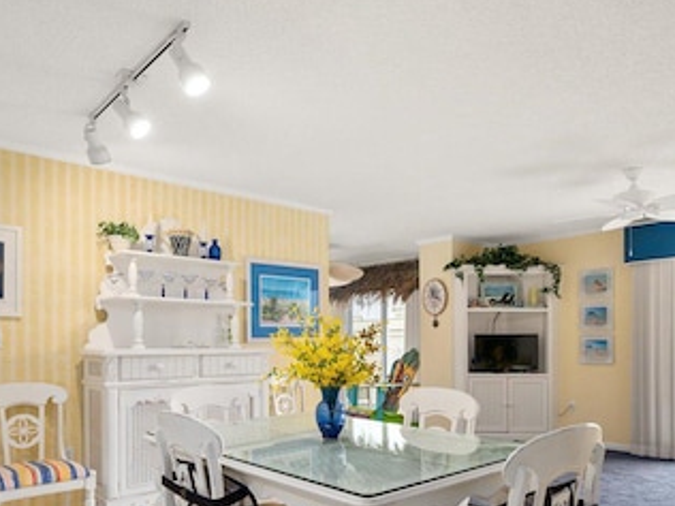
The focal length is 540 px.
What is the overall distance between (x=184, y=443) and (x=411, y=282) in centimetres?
565

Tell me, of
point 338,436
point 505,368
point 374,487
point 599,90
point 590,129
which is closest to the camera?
point 374,487

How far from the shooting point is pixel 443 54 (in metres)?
2.44

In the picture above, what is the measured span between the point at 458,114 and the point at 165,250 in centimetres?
216

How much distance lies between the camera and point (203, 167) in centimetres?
402

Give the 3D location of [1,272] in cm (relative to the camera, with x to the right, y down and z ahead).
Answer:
(-199, 15, 338)

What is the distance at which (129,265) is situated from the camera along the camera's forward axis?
3.72 m

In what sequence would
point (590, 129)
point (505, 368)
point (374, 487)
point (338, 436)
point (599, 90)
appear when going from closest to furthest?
point (374, 487) → point (338, 436) → point (599, 90) → point (590, 129) → point (505, 368)

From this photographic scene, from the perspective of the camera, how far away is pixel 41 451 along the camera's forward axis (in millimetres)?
3264

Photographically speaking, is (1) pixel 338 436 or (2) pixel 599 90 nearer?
(1) pixel 338 436

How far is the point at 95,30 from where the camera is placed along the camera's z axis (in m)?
2.33

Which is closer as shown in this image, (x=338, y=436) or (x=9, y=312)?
(x=338, y=436)

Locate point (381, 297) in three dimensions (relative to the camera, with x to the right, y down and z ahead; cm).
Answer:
(66, 70, 779)

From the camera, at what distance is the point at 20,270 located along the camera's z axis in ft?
11.3

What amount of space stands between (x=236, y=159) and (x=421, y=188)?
5.10 feet

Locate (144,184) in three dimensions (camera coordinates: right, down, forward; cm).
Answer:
(-136, -45, 407)

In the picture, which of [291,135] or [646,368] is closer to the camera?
[291,135]

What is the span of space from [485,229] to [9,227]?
178 inches

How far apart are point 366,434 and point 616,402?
4.39 metres

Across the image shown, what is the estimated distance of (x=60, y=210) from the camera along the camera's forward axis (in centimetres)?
369

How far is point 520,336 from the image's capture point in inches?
239

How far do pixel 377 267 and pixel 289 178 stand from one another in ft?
12.5

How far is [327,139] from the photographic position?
137 inches
